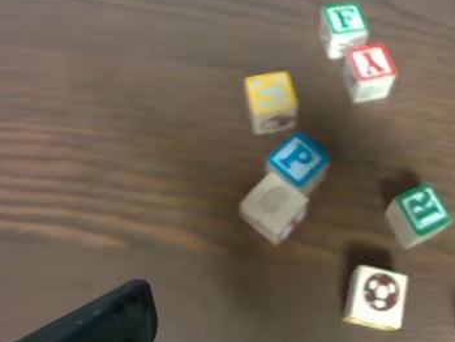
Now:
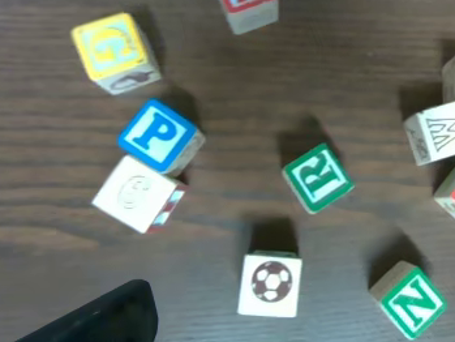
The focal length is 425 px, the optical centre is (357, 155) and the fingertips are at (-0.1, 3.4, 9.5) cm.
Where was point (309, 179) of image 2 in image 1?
[415, 209]
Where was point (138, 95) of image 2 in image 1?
[274, 138]
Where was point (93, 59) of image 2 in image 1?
[257, 99]
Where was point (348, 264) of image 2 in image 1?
[438, 299]
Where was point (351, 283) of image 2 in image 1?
[441, 317]
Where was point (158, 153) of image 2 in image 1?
[296, 173]
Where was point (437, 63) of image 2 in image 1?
out of view
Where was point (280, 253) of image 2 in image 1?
[388, 270]
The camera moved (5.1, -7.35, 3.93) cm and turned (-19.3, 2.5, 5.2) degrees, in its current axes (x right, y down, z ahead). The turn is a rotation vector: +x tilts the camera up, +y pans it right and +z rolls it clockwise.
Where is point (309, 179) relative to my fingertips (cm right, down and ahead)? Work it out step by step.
Same point in image 1: (415, 209)
Lens distortion: small
Without the rotation = (415, 209) rotated by (19.3, -2.5, -5.2) degrees = (395, 60)
Parallax in y = 60 - 179 = -119 px
Pixels from centre = 60 - 155 = -95 px
Depth = (focal length * move down - pixels from centre * move ahead) / parallax = (425 * (-7.35) - (-95) * 3.93) / (-119) = (-3123.75 - (-373.35)) / (-119) = -2750.4 / (-119) = 23.1 cm
Right of the camera = (x - centre x) * depth / focal length = (309 - 357) * 23.1 / 425 = -2.6 cm
Down from the camera = (y - centre y) * depth / focal length = (179 - 155) * 23.1 / 425 = 1.3 cm
Offset = (right, down, depth) - fingertips = (-2.6, 1.3, 23.1) - (-0.1, 3.4, 9.5) = (-2.5, -2.1, 13.6) cm
Between the fingers? no
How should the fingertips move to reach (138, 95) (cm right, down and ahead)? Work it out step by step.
Same point in image 1: (274, 138)
Lens distortion: small
Without the rotation = (274, 138) rotated by (19.3, -2.5, -5.2) degrees = (240, -4)
Parallax in x = 240 - 138 = 102 px
Pixels from centre = 240 - 357 = -117 px
Depth = (focal length * move right - pixels from centre * move ahead) / parallax = (425 * 5.1 - (-117) * 3.93) / 102 = (2167.5 - (-459.81)) / 102 = 2627.31 / 102 = 25.8 cm
Right of the camera = (x - centre x) * depth / focal length = (138 - 357) * 25.8 / 425 = -13.3 cm
Down from the camera = (y - centre y) * depth / focal length = (95 - 155) * 25.8 / 425 = -3.6 cm
Offset = (right, down, depth) - fingertips = (-13.3, -3.6, 25.8) - (-0.1, 3.4, 9.5) = (-13.2, -7.0, 16.3) cm
Between the fingers? no
